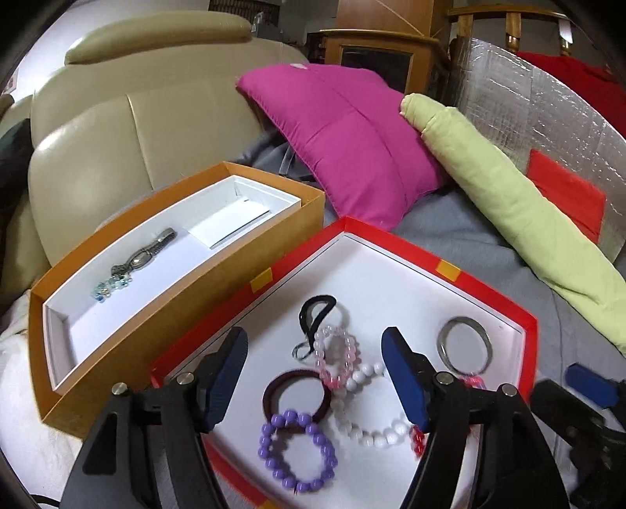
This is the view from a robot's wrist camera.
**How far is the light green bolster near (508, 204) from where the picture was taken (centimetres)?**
About 28.3 cm from the camera.

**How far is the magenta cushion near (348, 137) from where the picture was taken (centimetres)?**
About 30.5 cm from the camera.

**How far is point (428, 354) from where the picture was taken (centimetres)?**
About 18.1 cm from the camera.

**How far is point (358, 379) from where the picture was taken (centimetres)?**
About 16.7 cm from the camera.

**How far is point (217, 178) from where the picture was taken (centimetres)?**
About 32.9 cm from the camera.

